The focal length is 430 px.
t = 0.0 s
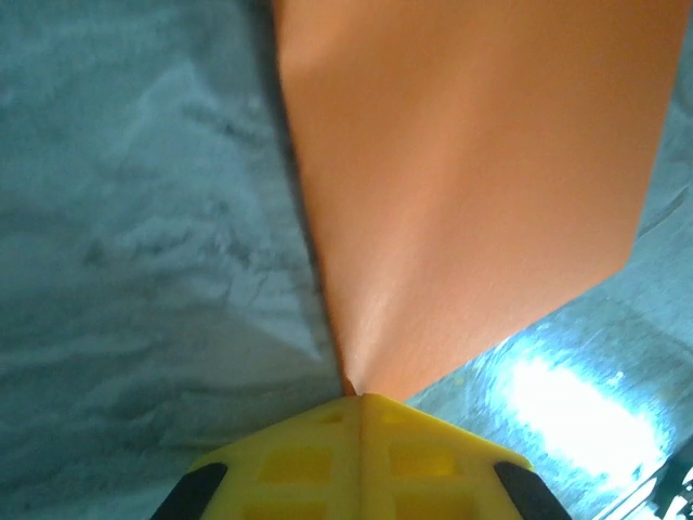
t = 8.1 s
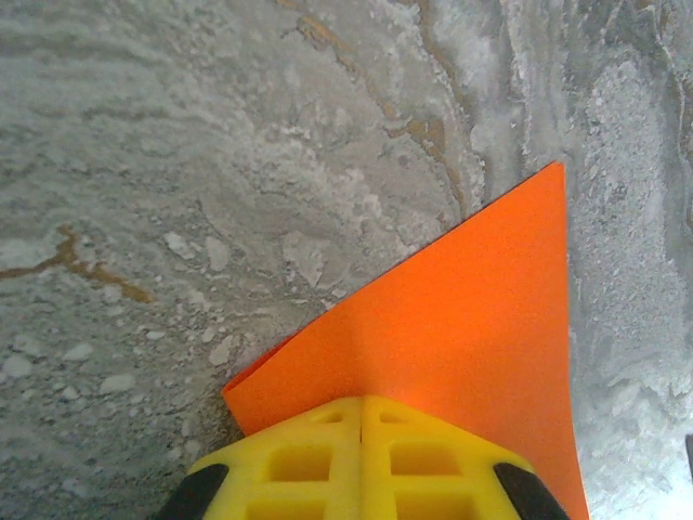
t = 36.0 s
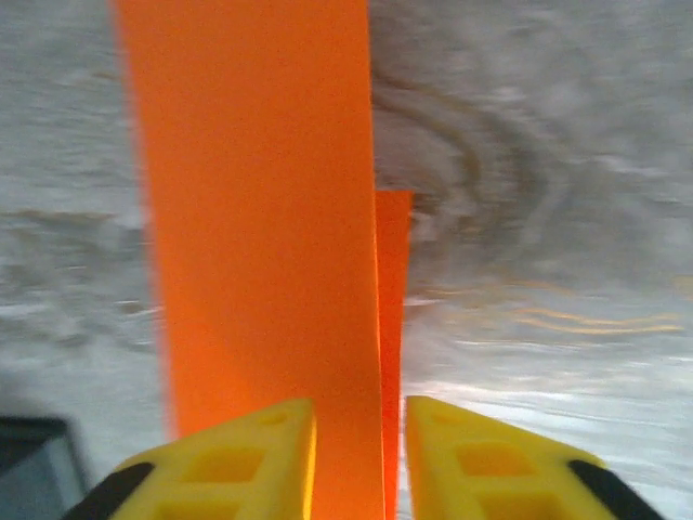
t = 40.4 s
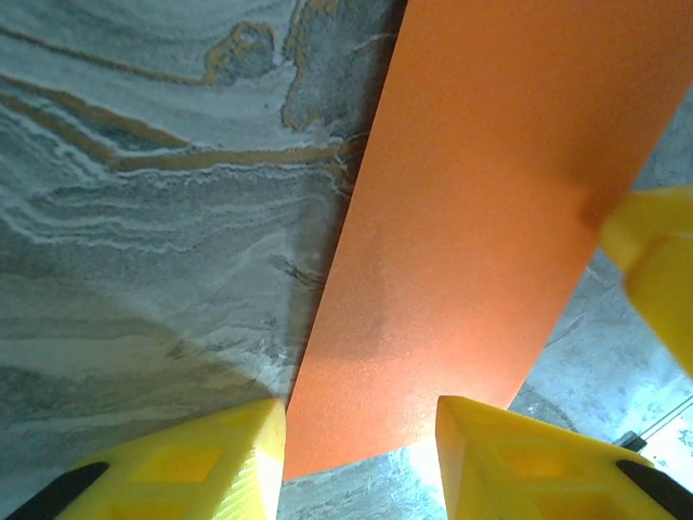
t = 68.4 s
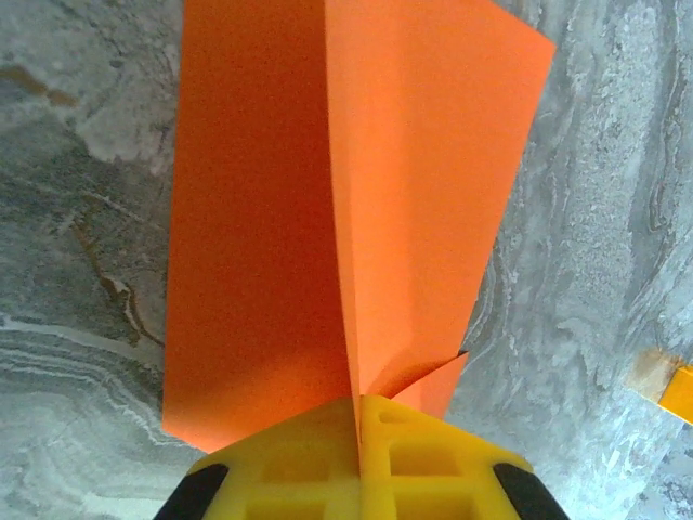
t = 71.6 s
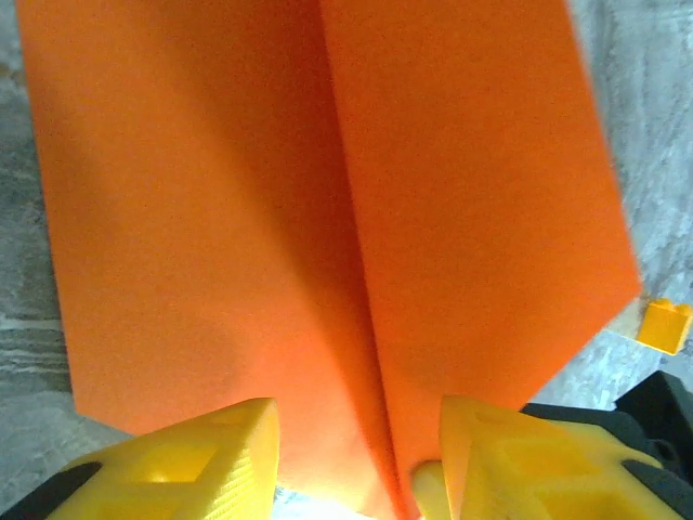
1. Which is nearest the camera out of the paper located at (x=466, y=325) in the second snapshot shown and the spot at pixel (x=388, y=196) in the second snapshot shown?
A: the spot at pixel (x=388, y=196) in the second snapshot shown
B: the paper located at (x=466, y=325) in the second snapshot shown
A: the spot at pixel (x=388, y=196) in the second snapshot shown
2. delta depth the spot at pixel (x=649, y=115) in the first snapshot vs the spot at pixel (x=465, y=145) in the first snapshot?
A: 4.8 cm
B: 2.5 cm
B: 2.5 cm
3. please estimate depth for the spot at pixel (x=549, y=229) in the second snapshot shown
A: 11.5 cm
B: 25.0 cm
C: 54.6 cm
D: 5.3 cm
A: 11.5 cm
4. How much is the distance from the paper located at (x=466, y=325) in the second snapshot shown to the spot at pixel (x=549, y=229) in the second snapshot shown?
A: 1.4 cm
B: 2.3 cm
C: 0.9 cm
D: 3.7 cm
D: 3.7 cm
